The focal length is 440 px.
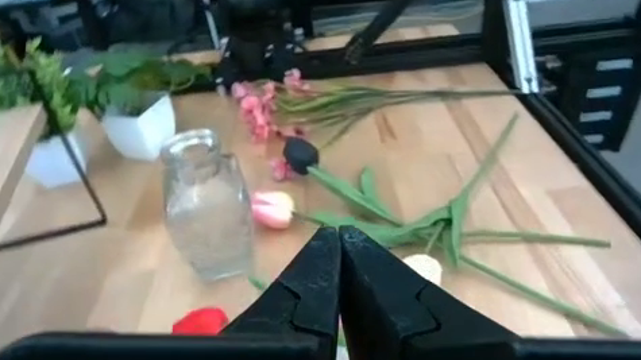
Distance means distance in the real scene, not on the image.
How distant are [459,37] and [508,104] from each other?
0.197 meters

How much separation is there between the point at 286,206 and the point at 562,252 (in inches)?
9.49

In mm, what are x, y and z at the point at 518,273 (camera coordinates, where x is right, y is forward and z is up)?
(162, 372, -76)

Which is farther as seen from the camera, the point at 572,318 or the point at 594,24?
the point at 594,24

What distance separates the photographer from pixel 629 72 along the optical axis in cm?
69.0

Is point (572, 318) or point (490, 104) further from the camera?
point (490, 104)

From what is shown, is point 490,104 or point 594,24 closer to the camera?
point 490,104

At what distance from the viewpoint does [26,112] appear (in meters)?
0.346

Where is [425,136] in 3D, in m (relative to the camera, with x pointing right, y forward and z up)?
(0.126, 0.540, 0.052)

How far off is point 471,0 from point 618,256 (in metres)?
0.476

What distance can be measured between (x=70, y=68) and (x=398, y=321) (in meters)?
0.535

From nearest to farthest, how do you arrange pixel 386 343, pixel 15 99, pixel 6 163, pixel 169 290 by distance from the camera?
pixel 386 343, pixel 6 163, pixel 169 290, pixel 15 99

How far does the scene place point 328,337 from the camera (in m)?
0.060

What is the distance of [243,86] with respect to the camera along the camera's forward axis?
0.654 meters

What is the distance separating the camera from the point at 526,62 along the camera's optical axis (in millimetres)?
604

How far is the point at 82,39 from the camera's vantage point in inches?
102.30

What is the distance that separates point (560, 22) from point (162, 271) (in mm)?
715

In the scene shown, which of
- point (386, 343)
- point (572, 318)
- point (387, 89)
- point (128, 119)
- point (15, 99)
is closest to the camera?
point (386, 343)

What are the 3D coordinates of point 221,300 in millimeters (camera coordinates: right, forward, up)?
(-84, 367, -102)

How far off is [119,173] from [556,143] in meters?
0.523

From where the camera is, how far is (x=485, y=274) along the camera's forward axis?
373mm

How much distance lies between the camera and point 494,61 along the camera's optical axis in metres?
0.675

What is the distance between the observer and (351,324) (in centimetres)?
9.0
